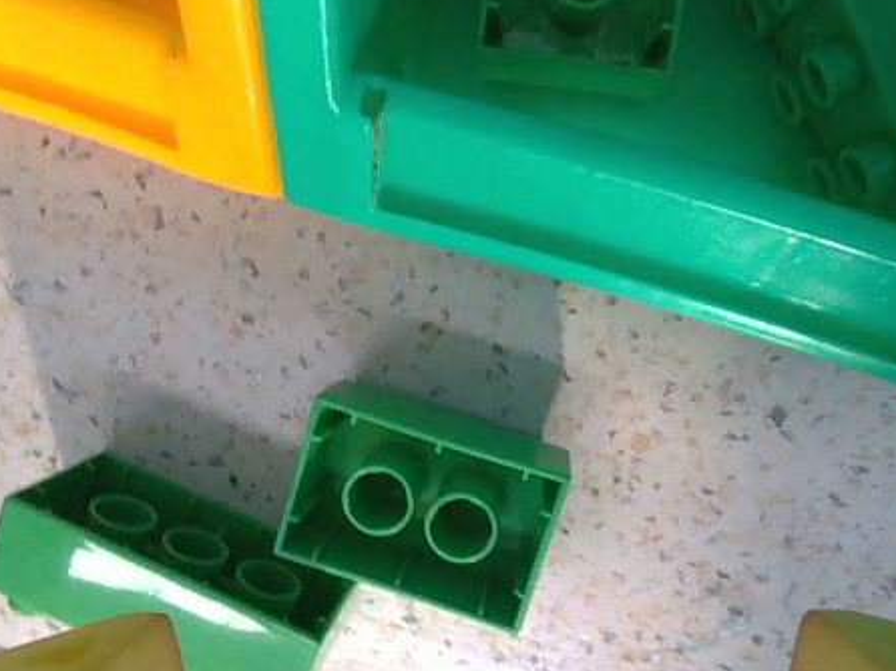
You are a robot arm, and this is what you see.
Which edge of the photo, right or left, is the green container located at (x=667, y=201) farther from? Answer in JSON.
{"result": "left"}
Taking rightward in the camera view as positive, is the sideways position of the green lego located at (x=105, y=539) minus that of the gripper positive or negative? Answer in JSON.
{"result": "negative"}
